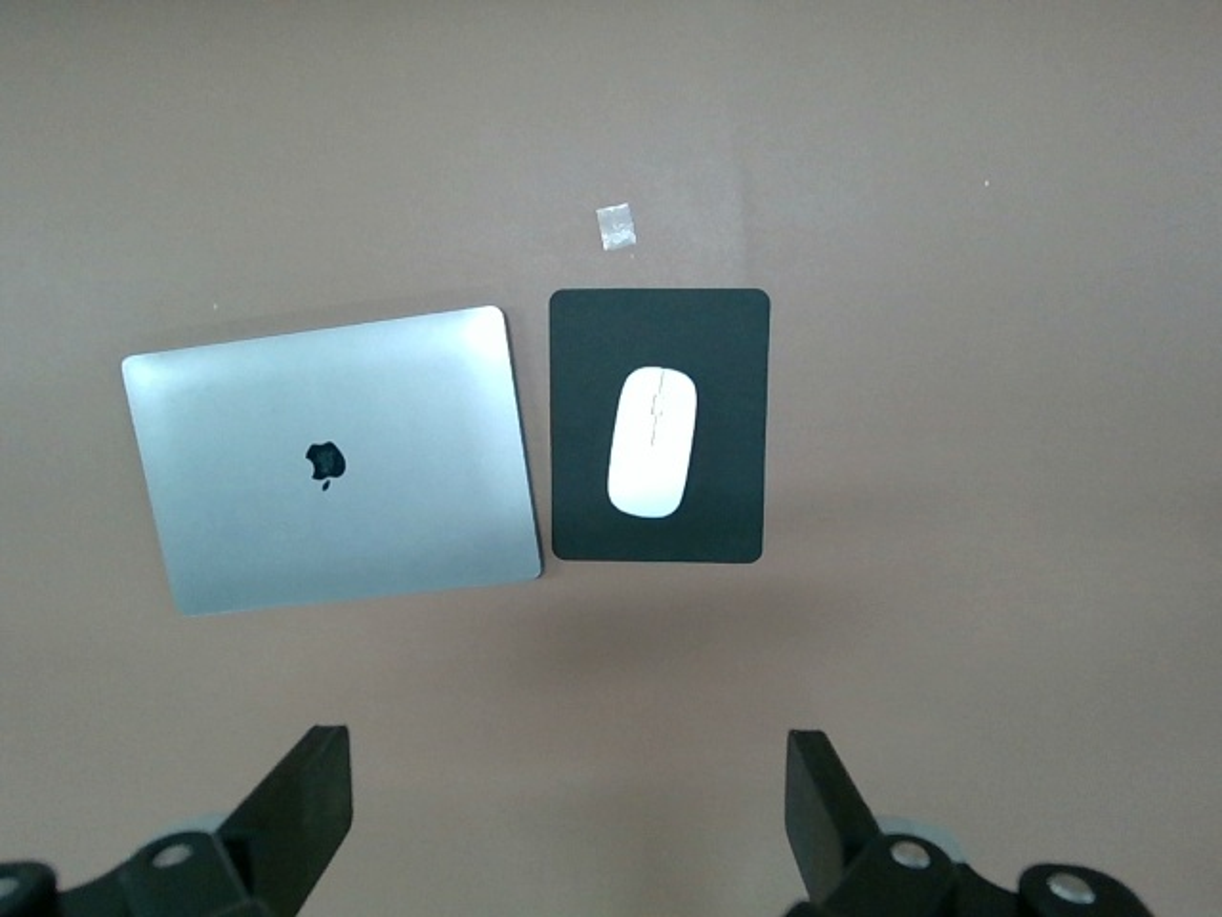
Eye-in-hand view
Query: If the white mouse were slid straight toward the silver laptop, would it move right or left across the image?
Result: Left.
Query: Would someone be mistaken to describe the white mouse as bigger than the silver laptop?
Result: Yes.
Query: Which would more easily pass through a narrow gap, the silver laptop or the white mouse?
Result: The white mouse.
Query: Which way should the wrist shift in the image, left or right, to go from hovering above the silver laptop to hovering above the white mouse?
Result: Right.
